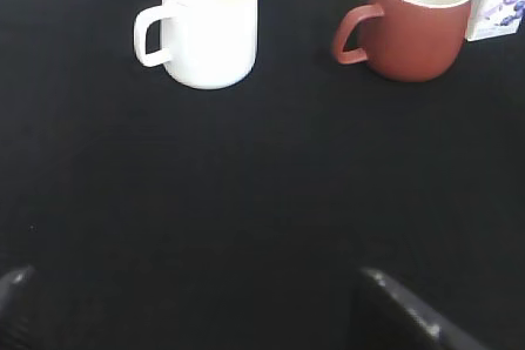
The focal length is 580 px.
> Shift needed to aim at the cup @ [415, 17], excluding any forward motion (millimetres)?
right 188 mm / up 12 mm
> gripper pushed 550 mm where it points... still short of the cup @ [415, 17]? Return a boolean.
false
